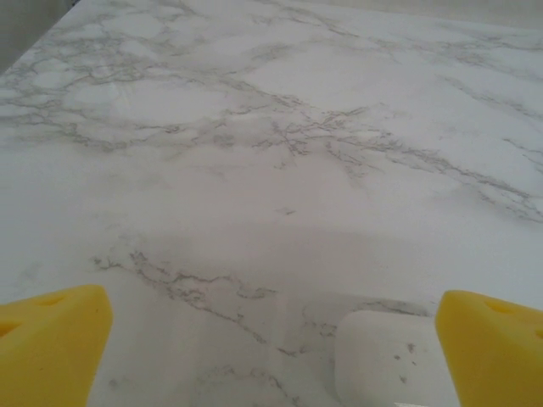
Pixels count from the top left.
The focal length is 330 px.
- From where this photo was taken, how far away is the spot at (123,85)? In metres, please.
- 0.262 m
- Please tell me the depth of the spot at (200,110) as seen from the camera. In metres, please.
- 0.249 m
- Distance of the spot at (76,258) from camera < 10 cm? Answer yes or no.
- no
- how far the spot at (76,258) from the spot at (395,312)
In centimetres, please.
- 17.0 cm
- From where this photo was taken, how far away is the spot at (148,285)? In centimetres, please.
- 17.0 cm
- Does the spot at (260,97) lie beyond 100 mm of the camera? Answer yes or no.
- yes
